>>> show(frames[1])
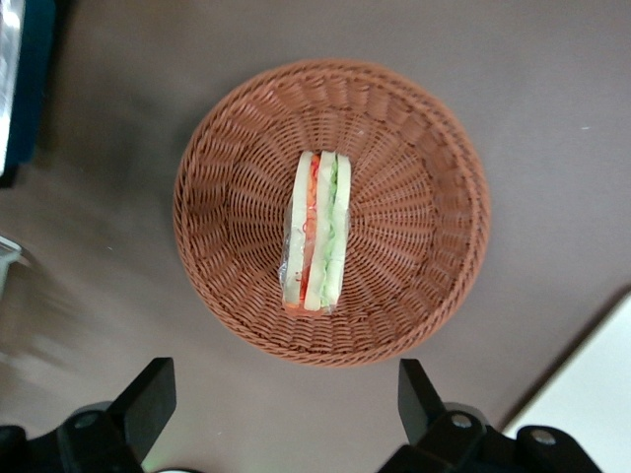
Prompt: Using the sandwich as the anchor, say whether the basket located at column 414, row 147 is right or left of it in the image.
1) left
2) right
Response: 2

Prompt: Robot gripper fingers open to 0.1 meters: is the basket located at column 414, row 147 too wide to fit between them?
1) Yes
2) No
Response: 1

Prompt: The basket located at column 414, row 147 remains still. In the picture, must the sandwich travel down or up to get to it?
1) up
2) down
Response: 1

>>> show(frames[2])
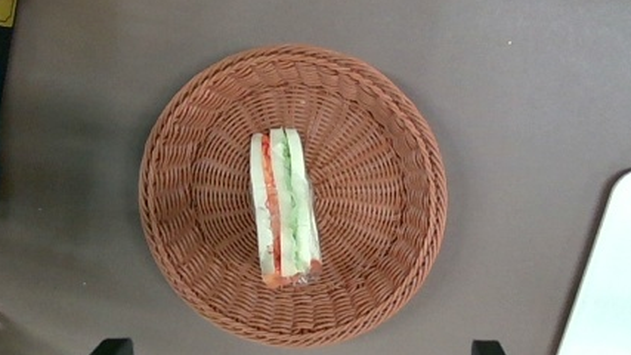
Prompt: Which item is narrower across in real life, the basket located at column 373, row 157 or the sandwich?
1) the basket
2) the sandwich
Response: 2

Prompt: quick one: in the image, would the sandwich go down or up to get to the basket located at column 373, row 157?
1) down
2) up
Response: 2

